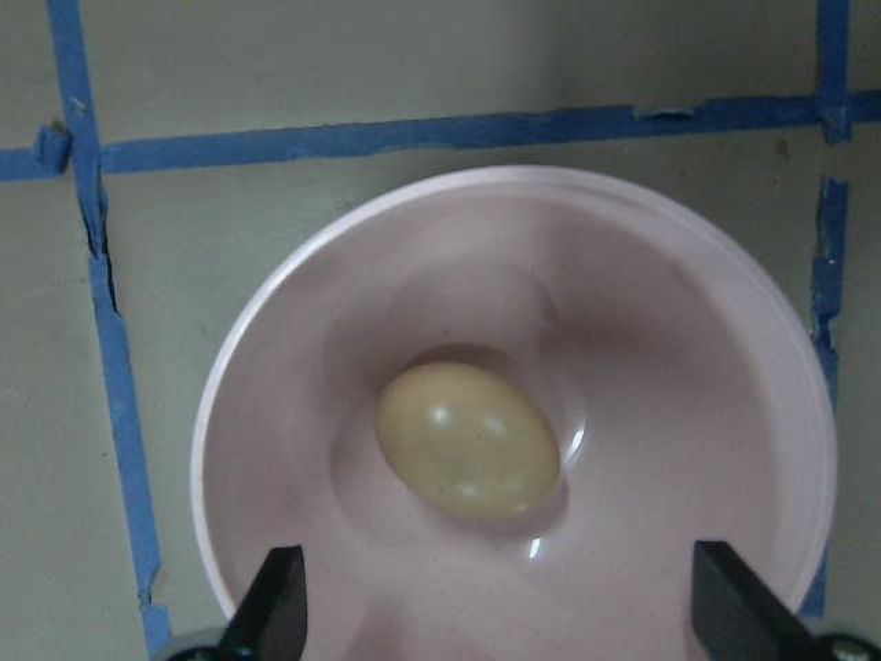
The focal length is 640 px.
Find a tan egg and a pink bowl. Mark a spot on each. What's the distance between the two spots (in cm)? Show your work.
Tan egg: pixel (468, 438), depth ≈ 18.0 cm
Pink bowl: pixel (688, 346), depth ≈ 17.7 cm
Difference in the image plane ≈ 6.6 cm
Depth difference = 18.0 − 17.7 = 0.3 cm
Distance = √(difference in the image plane² + depth difference²) = √(6.6² + 0.3²) = 6.6 cm
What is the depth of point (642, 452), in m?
0.200
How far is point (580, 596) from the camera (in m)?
0.194
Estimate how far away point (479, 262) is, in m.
0.190
